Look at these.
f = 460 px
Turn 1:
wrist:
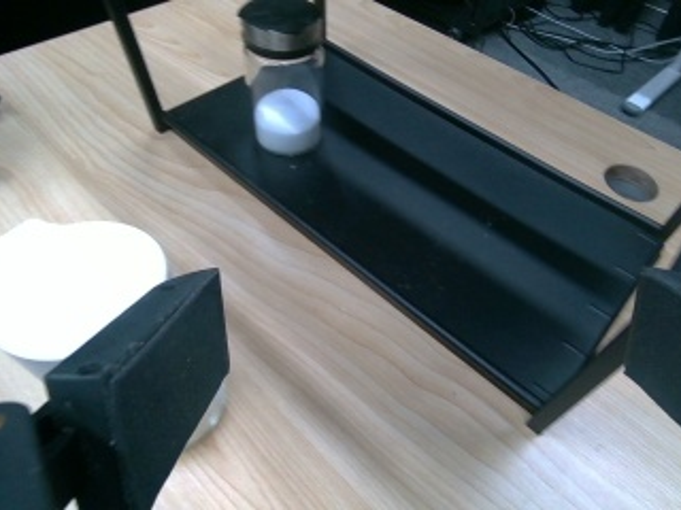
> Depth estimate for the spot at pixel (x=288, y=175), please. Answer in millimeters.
378 mm.
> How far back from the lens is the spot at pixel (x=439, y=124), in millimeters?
424 mm.
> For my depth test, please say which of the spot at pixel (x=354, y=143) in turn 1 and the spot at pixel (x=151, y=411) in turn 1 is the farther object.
The spot at pixel (x=354, y=143) in turn 1.
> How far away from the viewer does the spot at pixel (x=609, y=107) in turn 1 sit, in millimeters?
1541 mm.
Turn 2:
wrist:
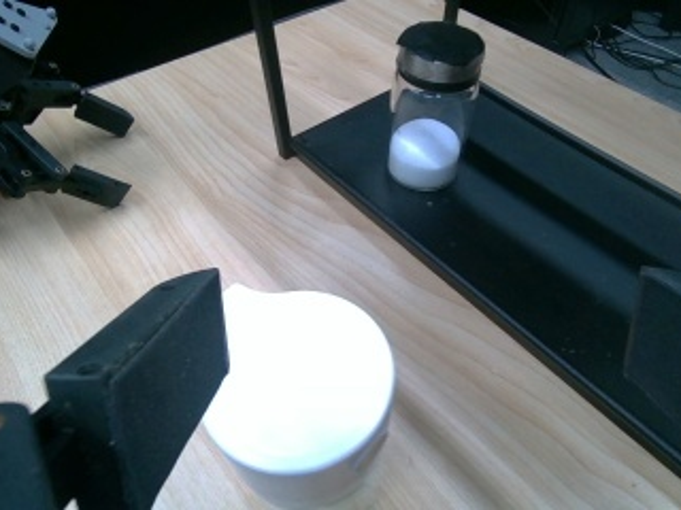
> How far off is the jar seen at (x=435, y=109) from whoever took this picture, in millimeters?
297 mm.
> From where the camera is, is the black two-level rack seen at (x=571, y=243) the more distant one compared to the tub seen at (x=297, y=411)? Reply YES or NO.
YES.
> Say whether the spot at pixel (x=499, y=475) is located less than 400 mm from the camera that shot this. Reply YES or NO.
YES.
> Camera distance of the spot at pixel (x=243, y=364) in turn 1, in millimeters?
293 mm.
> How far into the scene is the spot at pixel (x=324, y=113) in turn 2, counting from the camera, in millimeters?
444 mm.
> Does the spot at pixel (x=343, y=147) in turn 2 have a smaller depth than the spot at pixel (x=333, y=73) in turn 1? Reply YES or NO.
YES.
